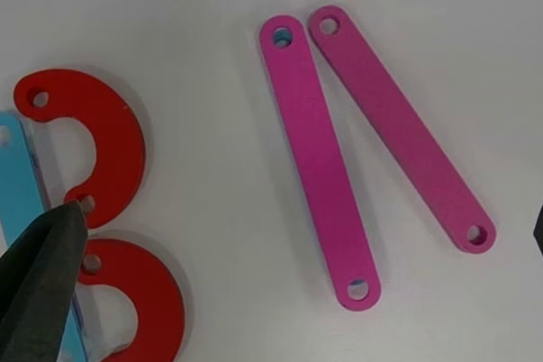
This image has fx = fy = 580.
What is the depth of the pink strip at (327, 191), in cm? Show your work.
Actual size ≈ 13.3 cm
Endpoints: (275, 16), (363, 309)
Size in pixels = √((363 − 275)² + (309 − 16)²) = 306 px
Depth = focal length × actual size ÷ size in pixels = 580 × 13.3 ÷ 306 = 25.2 cm
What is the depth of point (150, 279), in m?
0.257
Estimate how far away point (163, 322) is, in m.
0.257
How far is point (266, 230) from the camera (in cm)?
26.2
